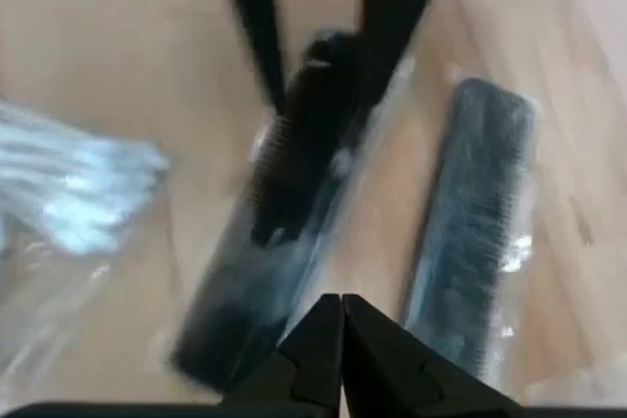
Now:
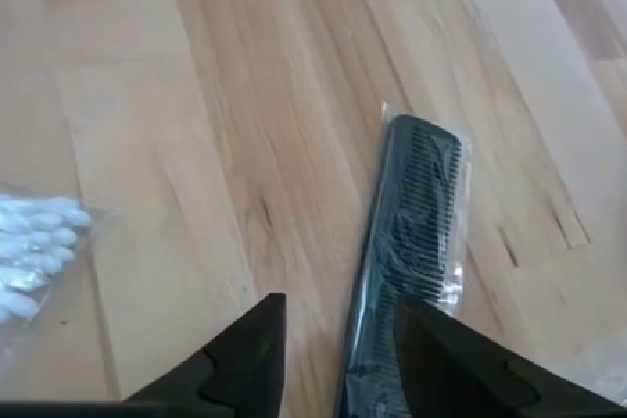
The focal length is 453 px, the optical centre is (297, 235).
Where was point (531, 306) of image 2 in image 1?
[602, 285]
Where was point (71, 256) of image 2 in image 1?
[150, 197]
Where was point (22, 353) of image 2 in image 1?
[102, 285]
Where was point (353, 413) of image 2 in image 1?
hidden
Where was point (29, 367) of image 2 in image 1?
[108, 298]
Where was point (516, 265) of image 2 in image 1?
[590, 242]
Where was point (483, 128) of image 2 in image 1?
[563, 99]
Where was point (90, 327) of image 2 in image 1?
[164, 266]
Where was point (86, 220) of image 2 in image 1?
[165, 164]
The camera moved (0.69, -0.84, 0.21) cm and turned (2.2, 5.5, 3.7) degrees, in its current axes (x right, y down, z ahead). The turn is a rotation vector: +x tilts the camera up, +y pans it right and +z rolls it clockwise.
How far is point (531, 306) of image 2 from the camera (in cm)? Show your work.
Same point in image 1: (602, 285)
Lens distortion: small
Without the rotation = (602, 285) rotated by (-2.2, -5.5, -3.7) degrees = (546, 282)
Shift in y = 282 - 306 = -24 px
Pixels from centre = 282 - 235 = 47 px
Depth = (focal length · move down - pixels from centre · move ahead) / shift = (453 · (-0.84) - 47 · 0.21) / (-24) = (-380.52 - 9.87) / (-24) = -390.39 / (-24) = 16.3 cm
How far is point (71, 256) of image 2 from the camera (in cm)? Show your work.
Same point in image 1: (150, 197)
Lens distortion: small
Without the rotation = (150, 197) rotated by (-2.2, -5.5, -3.7) degrees = (99, 225)
Shift in y = 225 - 256 = -31 px
Pixels from centre = 225 - 235 = -10 px
Depth = (focal length · move down - pixels from centre · move ahead) / shift = (453 · (-0.84) - (-10) · 0.21) / (-31) = (-380.52 - (-2.1)) / (-31) = -378.42 / (-31) = 12.2 cm
